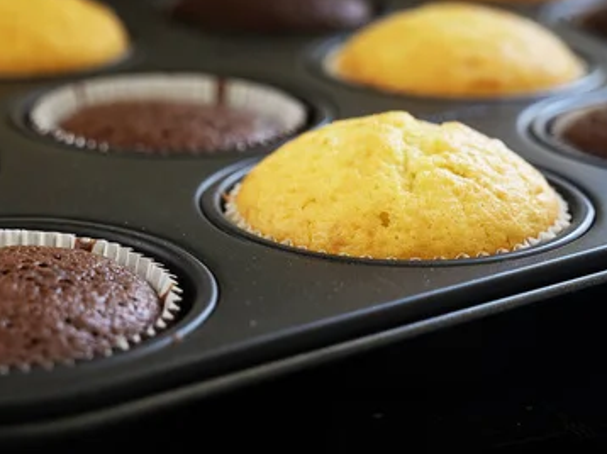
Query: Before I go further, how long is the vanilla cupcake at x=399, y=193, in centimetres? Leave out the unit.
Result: 6.5
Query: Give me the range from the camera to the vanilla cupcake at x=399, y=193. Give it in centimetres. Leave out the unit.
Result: 35.1
